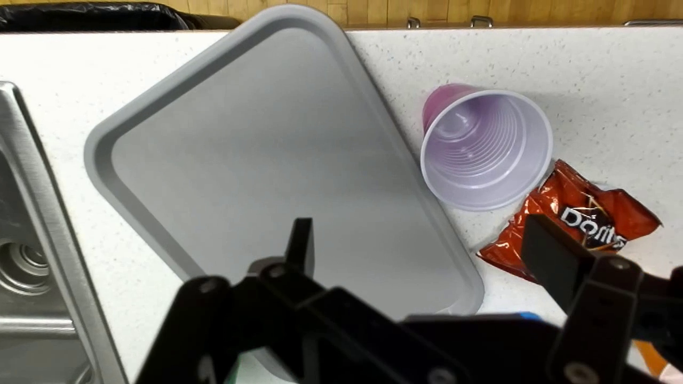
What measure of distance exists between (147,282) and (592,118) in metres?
0.533

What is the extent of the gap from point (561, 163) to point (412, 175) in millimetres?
145

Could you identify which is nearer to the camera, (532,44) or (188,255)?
(532,44)

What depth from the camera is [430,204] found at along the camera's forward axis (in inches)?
16.46

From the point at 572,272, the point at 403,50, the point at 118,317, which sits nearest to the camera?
the point at 572,272

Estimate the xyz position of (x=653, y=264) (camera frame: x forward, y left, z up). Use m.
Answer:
(0.455, -0.360, -0.090)

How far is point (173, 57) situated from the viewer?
369 millimetres

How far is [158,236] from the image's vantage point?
441 millimetres

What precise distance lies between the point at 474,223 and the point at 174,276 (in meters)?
0.364

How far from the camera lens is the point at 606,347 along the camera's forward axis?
75mm

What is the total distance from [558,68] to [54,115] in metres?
0.497

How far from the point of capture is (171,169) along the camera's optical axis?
0.415 m

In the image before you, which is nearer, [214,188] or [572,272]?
[572,272]

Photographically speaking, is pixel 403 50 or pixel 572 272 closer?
pixel 572 272

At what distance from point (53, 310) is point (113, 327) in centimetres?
24.2

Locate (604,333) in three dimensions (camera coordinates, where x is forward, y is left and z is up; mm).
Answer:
(79, -53, -30)

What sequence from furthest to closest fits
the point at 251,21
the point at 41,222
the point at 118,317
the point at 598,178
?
1. the point at 118,317
2. the point at 41,222
3. the point at 598,178
4. the point at 251,21

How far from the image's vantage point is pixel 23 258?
0.677 metres

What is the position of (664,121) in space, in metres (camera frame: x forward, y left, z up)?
(0.382, -0.314, 0.065)

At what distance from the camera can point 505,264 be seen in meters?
0.424

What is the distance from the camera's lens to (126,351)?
0.538 meters

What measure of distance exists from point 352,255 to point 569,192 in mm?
236

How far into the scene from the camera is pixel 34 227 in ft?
1.495
